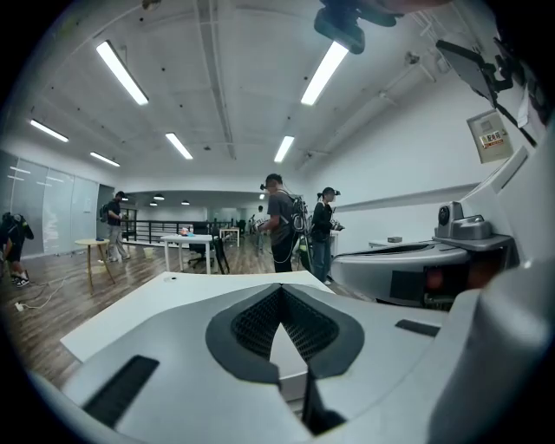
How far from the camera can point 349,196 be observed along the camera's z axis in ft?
9.292

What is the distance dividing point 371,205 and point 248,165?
406.1 centimetres

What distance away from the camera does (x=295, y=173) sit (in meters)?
4.894

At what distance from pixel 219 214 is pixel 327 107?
5163mm

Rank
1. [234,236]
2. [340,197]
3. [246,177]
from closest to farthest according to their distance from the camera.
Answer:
[340,197]
[246,177]
[234,236]

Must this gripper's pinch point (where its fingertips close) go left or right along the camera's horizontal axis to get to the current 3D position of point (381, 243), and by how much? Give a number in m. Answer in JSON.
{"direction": "right", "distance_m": 1.433}

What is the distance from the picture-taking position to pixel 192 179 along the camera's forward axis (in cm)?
401.7

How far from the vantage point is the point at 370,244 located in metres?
1.741

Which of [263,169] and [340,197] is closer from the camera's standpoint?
[340,197]

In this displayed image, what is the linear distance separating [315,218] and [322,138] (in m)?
2.478

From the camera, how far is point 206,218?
192.13 inches

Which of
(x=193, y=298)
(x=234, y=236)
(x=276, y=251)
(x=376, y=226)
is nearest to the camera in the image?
(x=193, y=298)

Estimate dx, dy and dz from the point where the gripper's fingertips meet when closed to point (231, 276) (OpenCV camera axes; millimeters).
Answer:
(-258, 235, 505)

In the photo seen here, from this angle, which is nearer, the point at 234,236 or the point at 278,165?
the point at 278,165

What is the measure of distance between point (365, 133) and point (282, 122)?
1.881m

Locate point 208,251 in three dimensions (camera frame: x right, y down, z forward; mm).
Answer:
(-1140, 514, 1907)

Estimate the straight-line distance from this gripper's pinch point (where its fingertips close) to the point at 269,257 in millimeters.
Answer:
3780

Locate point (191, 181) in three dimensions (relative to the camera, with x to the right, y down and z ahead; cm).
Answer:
(-313.0, -134.4, 400.7)

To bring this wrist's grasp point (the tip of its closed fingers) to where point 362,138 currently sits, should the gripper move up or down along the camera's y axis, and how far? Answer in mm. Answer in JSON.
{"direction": "up", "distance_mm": 1794}

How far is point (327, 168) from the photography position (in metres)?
3.650

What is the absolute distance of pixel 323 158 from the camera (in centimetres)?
382.0

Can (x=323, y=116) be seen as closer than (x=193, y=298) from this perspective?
No

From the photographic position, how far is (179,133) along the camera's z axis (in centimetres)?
283.3

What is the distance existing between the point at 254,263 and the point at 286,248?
1.973 metres

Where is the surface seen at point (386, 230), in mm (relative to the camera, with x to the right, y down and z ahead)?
(1927, 191, 1997)

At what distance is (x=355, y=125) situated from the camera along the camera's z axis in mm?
2219

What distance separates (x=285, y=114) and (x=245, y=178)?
8.510 ft
